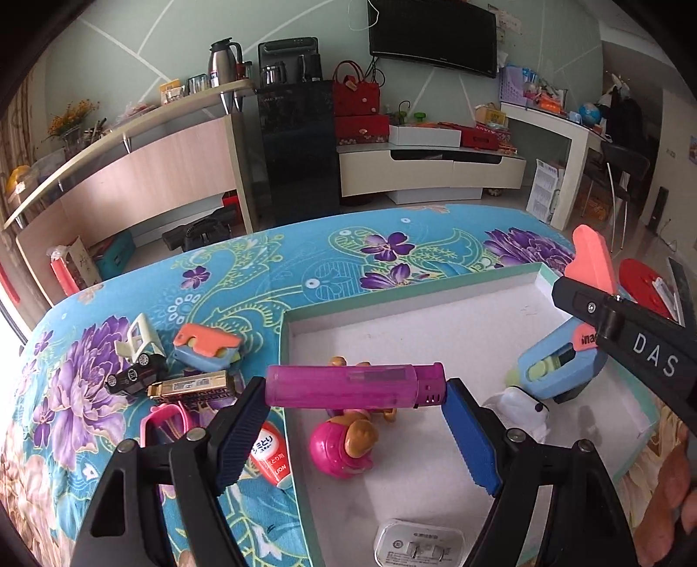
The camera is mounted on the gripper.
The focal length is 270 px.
Operator: Could you tell me whether the pink lighter at (400, 384) would fit into a gap 4.2cm wide? (Y/N)
Robot: Y
Operator: Which has the lower depth value, the black toy car or the pink lighter at (400, 384)?
Robot: The pink lighter
Operator: i need the depth for the teal floral cloth
Robot: 28.6cm
